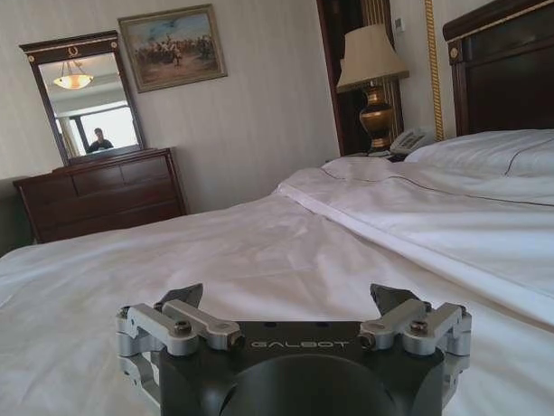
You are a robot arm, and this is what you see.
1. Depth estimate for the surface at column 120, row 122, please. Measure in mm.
The depth is 3008 millimetres.
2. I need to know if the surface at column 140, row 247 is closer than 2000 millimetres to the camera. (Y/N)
Y
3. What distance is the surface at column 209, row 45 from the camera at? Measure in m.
3.068 metres.
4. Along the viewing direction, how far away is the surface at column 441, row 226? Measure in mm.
About 563 millimetres.
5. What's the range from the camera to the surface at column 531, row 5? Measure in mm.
1274 millimetres.
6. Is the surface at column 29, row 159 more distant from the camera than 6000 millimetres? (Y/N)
N
